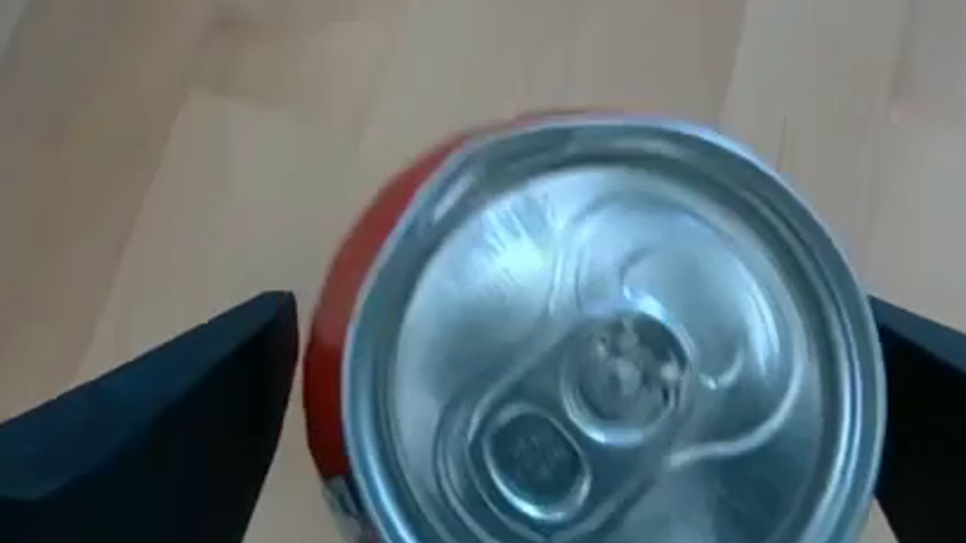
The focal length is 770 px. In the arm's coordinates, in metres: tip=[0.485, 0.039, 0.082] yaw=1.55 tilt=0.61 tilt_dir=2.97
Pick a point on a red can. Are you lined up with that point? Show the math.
Red can: pixel (603, 383)
Where the gripper would land if it went straight down: (550, 322)
Error right in the image ≈ 0.002 m
Error up in the image ≈ -0.008 m
Image right, in the arm's axes = (cos(yaw), sin(yaw)) = (cos(1.55), sin(1.55)) = (0.021, 1.000)
Image up, in the arm's axes = (-sin(yaw), cos(yaw)) = (-1.000, 0.021)
Move = error right · image right + error up · image up = 0.002 · (0.021, 1.000) + (-0.008) · (-1.000, 0.021) = (0.008, 0.002) m
New position = tip + move = (0.485, 0.039) + (0.008, 0.002) = (0.493, 0.041) m
Length of the move = √(0.008² + 0.002²) = 0.008 m
Lined up (within 0.02 m)? 0.008 < 0.02, so yes
